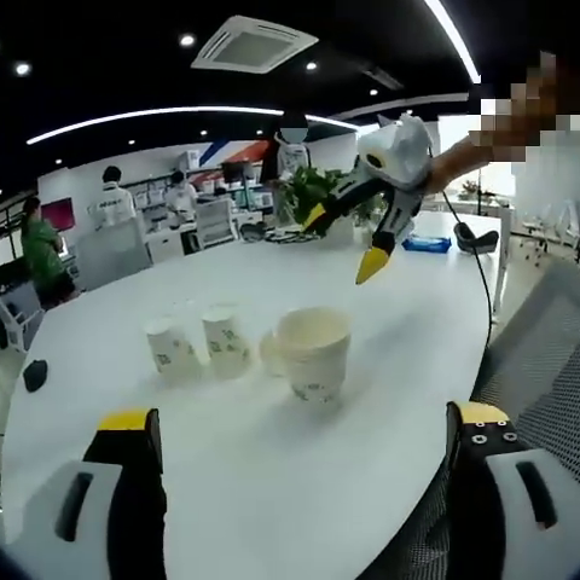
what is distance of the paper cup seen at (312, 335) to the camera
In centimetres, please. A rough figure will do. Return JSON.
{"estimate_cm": 27}
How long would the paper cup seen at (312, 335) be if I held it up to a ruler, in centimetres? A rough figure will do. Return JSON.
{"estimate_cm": 9}
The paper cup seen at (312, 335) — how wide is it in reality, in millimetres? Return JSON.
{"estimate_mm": 60}
